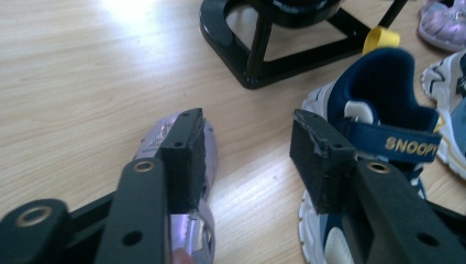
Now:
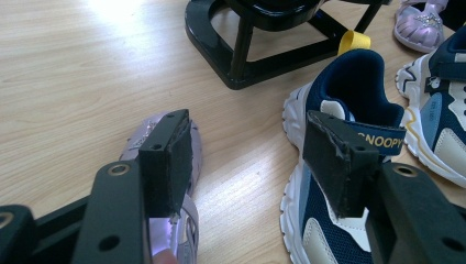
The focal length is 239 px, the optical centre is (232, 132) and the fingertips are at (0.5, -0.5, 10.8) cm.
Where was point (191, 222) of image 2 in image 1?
[207, 230]
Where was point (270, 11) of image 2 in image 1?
[290, 8]
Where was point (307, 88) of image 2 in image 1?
[328, 88]
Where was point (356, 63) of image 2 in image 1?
[383, 62]
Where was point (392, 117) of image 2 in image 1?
[426, 121]
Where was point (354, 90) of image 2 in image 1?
[380, 91]
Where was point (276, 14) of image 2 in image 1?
[296, 12]
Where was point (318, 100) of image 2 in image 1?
[341, 101]
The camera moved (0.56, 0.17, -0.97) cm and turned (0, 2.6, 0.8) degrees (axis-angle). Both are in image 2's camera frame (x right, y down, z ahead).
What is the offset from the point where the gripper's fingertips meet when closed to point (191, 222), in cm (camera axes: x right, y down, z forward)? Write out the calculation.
Match in image 1: (207, 230)
Lens distortion: small
Without the rotation = (207, 230) rotated by (0, -2.6, -0.8) degrees = (197, 231)
Disparity in y = 231 - 222 = 9 px, too small to triangulate
Depth ≈ 14.6 cm
Right of the camera = (x - centre x) · depth / focal length = (191 - 232) · 14.6 / 239 = -2.5 cm
Down from the camera = (y - centre y) · depth / focal length = (222 - 132) · 14.6 / 239 = 5.5 cm
From the fingertips = (right, down, depth) - fingertips = (-2.5, 5.5, 14.6) - (0.5, -0.5, 10.8) = (-3.0, 6.0, 3.8) cm
If I closed now, would that point be between the fingertips? no
